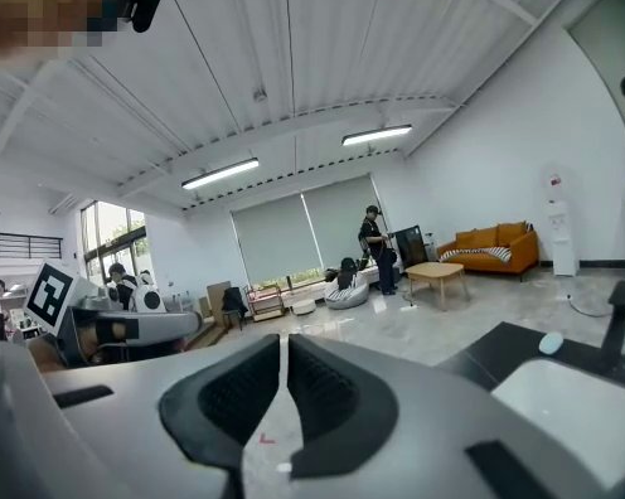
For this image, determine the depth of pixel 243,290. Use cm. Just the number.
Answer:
403.4
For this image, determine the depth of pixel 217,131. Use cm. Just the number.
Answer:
192.4
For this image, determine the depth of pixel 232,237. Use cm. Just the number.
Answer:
402.0
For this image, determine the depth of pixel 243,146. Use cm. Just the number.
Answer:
213.0
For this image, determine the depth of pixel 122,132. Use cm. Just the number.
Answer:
120.5
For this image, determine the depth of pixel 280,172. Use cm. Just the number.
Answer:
376.4
